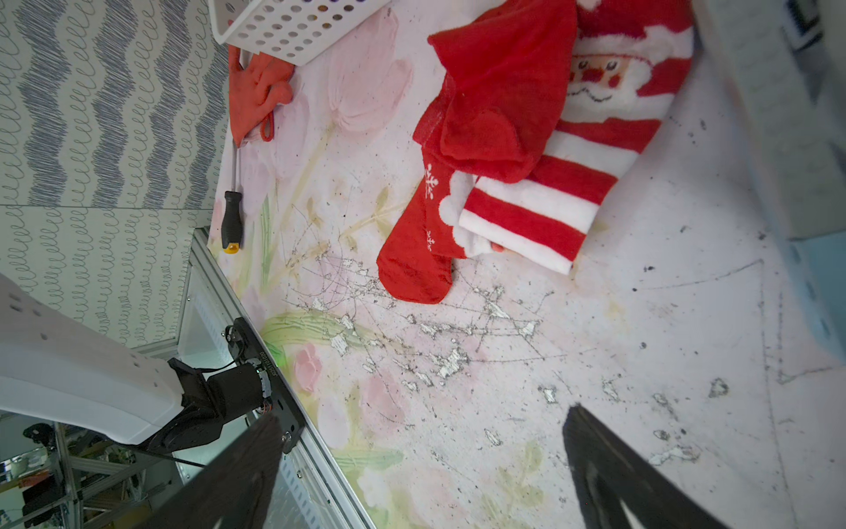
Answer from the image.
Is the white basket at (289,30) lost if only the left half of the frame is kept?
no
Would a leftward sideways sweep of the gripper, in the camera's view, be the direction that could clip the Santa sock at (632,50)?
no
If a cloth is pulled across the picture starting from the left edge, which gets covered first: the screwdriver at (230,226) or the Santa sock at (632,50)?
the screwdriver
Which of the Santa sock at (632,50) or the screwdriver at (230,226) would a ball rolled straight from the camera at constant speed take longer to hit, if aimed at each in turn?
the screwdriver
